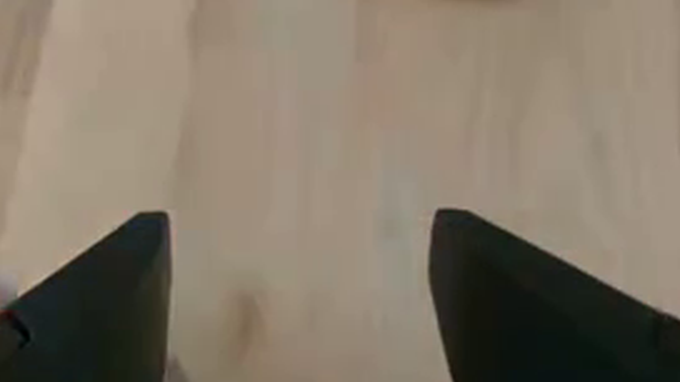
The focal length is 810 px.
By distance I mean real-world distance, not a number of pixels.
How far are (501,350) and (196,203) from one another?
157mm

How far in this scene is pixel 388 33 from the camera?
0.251 metres

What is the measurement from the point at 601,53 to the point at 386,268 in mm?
92

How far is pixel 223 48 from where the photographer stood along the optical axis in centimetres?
24.8

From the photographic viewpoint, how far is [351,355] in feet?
0.742

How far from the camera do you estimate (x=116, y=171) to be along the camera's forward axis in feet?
0.777

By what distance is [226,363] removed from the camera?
0.224 meters

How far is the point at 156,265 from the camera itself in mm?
89

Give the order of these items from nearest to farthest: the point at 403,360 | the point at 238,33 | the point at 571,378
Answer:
the point at 571,378, the point at 403,360, the point at 238,33

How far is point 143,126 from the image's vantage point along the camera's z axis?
0.790ft

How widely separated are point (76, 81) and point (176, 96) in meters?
0.033

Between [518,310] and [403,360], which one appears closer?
[518,310]

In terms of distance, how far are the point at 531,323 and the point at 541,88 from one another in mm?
174

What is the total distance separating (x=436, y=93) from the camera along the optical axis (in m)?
0.246

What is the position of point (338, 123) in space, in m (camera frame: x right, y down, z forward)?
(-0.001, -0.020, 0.243)

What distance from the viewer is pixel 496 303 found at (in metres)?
0.091

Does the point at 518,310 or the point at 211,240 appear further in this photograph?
the point at 211,240

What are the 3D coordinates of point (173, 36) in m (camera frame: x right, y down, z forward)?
(-0.053, -0.049, 0.249)

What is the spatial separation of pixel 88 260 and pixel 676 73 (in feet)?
0.690

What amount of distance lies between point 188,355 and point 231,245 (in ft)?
0.106

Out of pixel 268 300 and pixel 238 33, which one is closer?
pixel 268 300

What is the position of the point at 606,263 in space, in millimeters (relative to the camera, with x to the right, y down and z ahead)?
(71, 19, 235)

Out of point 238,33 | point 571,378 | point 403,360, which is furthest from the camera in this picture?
point 238,33
